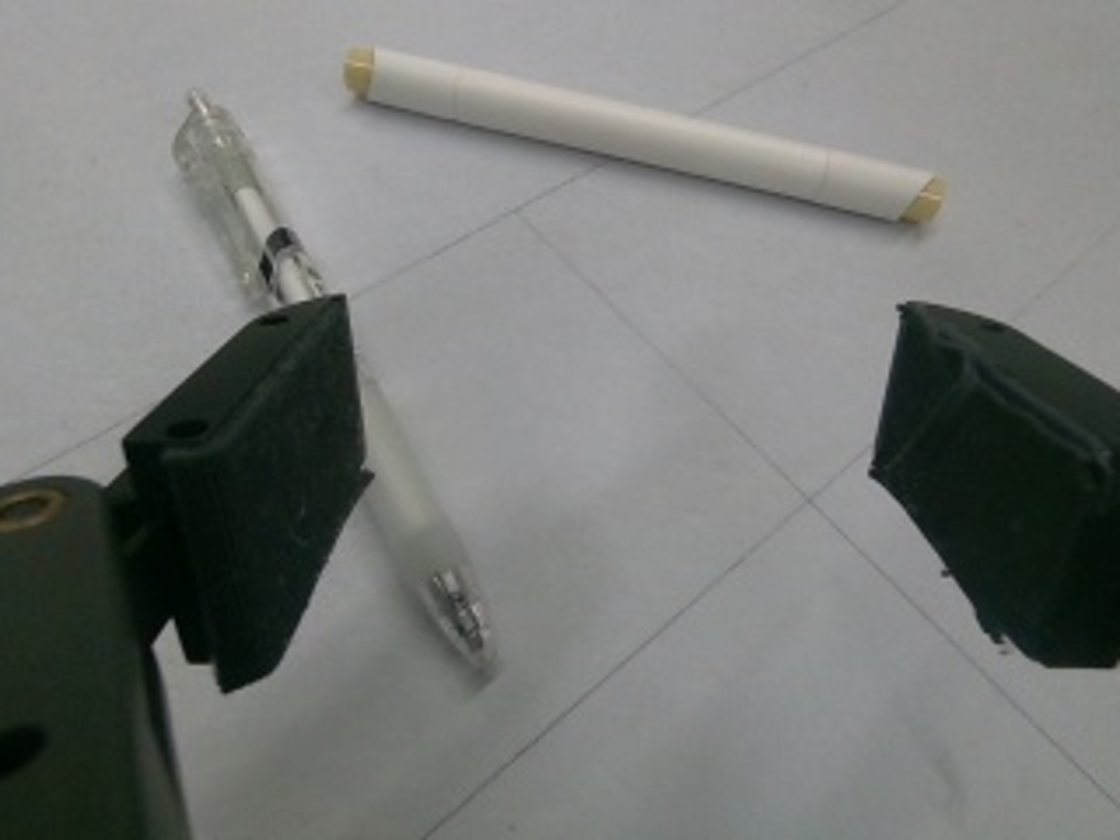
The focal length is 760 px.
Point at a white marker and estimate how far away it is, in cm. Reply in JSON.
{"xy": [642, 134], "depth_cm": 18.1}
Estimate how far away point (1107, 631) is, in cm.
7.6
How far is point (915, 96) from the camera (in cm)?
20.4
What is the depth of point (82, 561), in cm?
6.5
